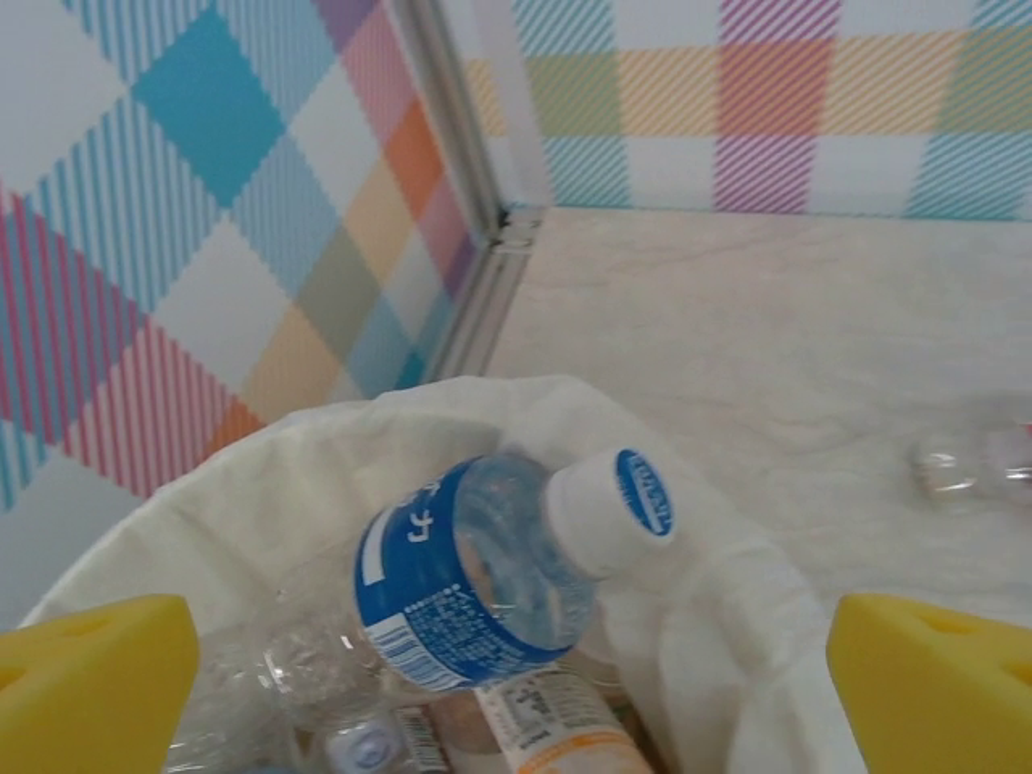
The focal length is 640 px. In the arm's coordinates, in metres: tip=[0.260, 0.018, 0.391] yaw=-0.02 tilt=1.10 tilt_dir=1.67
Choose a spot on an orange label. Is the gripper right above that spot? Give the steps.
Orange label: at (557, 726)
Where the gripper would land: (601, 744)
Offset right in the image ≈ -0.013 m
Offset up in the image ≈ 0.005 m
Image right, in the arm's axes = (cos(yaw), sin(yaw)) = (cos(-0.02), sin(-0.02)) = (1.000, -0.020)
Image up, in the arm's axes = (-sin(yaw), cos(yaw)) = (0.020, 1.000)
Move = offset right · image right + offset up · image up = -0.013 · (1.000, -0.020) + 0.005 · (0.020, 1.000) = (-0.013, 0.005) m
New position = tip + move = (0.260, 0.018) + (-0.013, 0.005) = (0.247, 0.023) m
Distance to move = √((-0.013)² + 0.005²) = 0.014 m
Lined up (within 0.02 m)? 0.014 < 0.02, so yes
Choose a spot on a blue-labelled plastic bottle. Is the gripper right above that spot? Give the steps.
Blue-labelled plastic bottle: at (476, 582)
Where the gripper would land: (601, 744)
Offset right in the image ≈ -0.025 m
Offset up in the image ≈ 0.032 m
Image right, in the arm's axes = (cos(yaw), sin(yaw)) = (cos(-0.02), sin(-0.02)) = (1.000, -0.020)
Image up, in the arm's axes = (-sin(yaw), cos(yaw)) = (0.020, 1.000)
Move = offset right · image right + offset up · image up = -0.025 · (1.000, -0.020) + 0.032 · (0.020, 1.000) = (-0.024, 0.033) m
New position = tip + move = (0.260, 0.018) + (-0.024, 0.033) = (0.236, 0.051) m
Distance to move = √((-0.024)² + 0.033²) = 0.041 m
Lined up (within 0.02 m)? 0.041 ≥ 0.02, so no
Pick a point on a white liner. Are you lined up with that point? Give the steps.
White liner: at (405, 423)
Where the gripper would land: (601, 744)
Offset right in the image ≈ -0.055 m
Offset up in the image ≈ 0.096 m
Image right, in the arm's axes = (cos(yaw), sin(yaw)) = (cos(-0.02), sin(-0.02)) = (1.000, -0.020)
Image up, in the arm's axes = (-sin(yaw), cos(yaw)) = (0.020, 1.000)
Move = offset right · image right + offset up · image up = -0.055 · (1.000, -0.020) + 0.096 · (0.020, 1.000) = (-0.053, 0.097) m
New position = tip + move = (0.260, 0.018) + (-0.053, 0.097) = (0.207, 0.115) m
Distance to move = √((-0.053)² + 0.097²) = 0.111 m
Lined up (within 0.02 m)? 0.111 ≥ 0.02, so no
